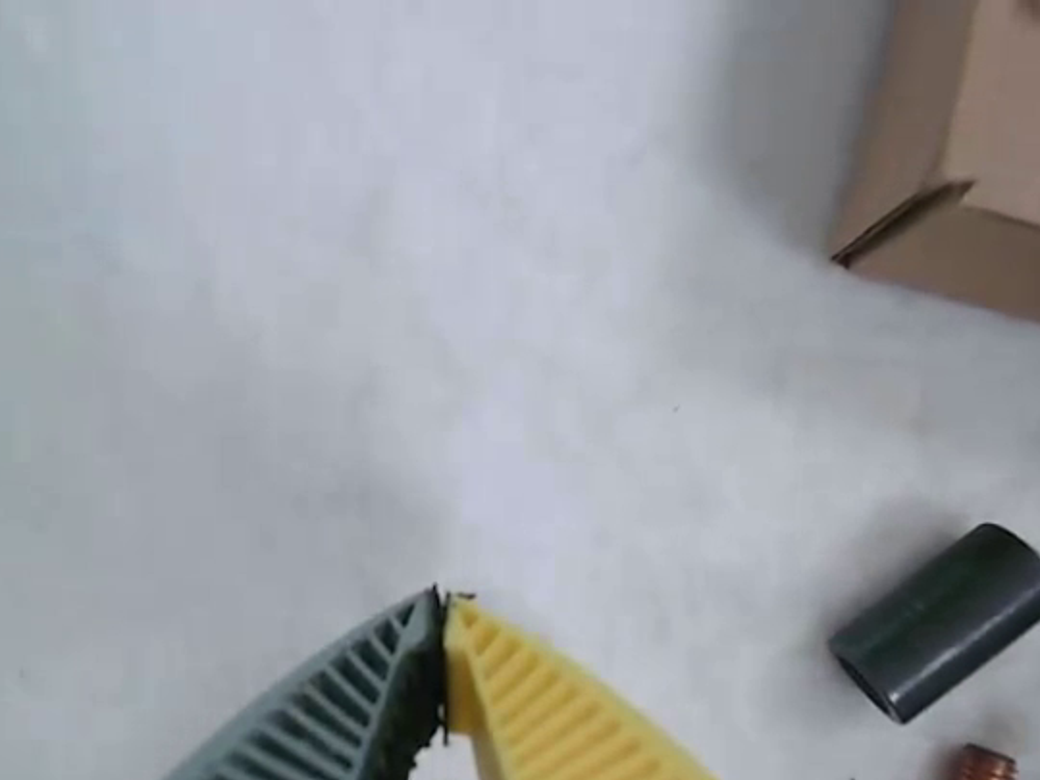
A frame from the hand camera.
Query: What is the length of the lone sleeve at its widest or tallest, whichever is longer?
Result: 0.04 metres or so.
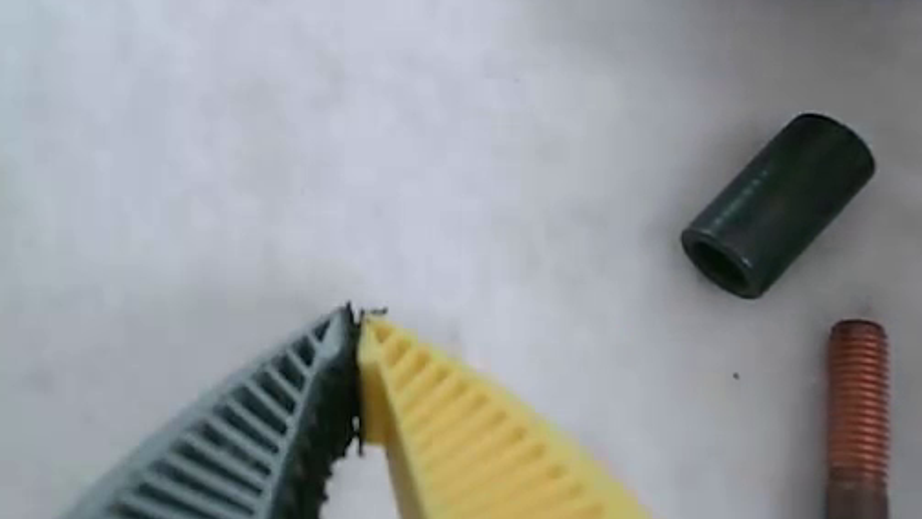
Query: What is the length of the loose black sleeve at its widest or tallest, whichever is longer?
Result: 0.04 metres or so.
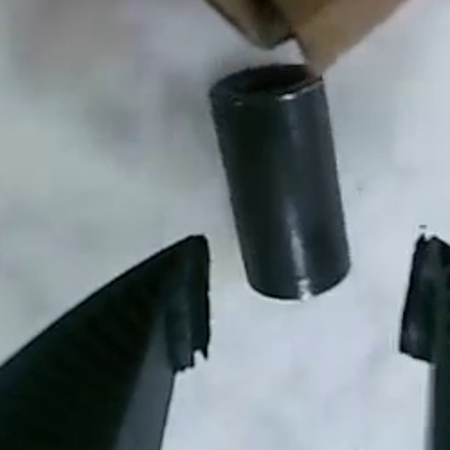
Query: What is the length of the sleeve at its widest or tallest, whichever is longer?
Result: 0.04 metres or so.
